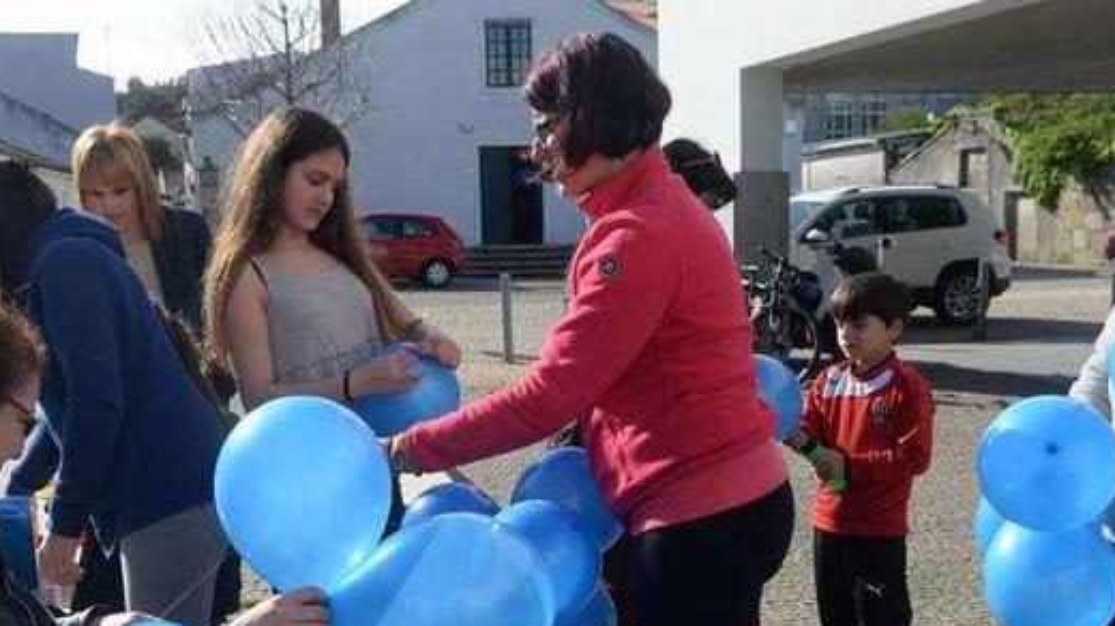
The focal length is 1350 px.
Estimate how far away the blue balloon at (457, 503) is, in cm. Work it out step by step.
Opposite edges: (403, 519), (500, 509)
Real size ≈ 21.1 cm
Size in pixels = √((500 - 403)² + (519 - 509)²) = 98 px
Distance from the camera = focal length × real size / size in pixels = 1350 × 21.1 / 98 = 290.7 cm
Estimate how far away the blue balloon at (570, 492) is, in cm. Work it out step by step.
Opposite edges: (519, 478), (621, 534)
Real size ≈ 24.8 cm
Size in pixels = √((621 - 519)² + (534 - 478)²) = 116 px
Distance from the camera = focal length × real size / size in pixels = 1350 × 24.8 / 116 = 288.6 cm
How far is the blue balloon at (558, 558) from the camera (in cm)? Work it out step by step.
Opposite edges: (524, 500), (588, 603)
Real size ≈ 24.4 cm
Size in pixels = √((588 - 524)² + (603 - 500)²) = 121 px
Distance from the camera = focal length × real size / size in pixels = 1350 × 24.4 / 121 = 272.2 cm
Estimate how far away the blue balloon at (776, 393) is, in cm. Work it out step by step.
Opposite edges: (756, 355), (789, 438)
Real size ≈ 23.0 cm
Size in pixels = √((789 - 756)² + (438 - 355)²) = 89 px
Distance from the camera = focal length × real size / size in pixels = 1350 × 23.0 / 89 = 348.9 cm
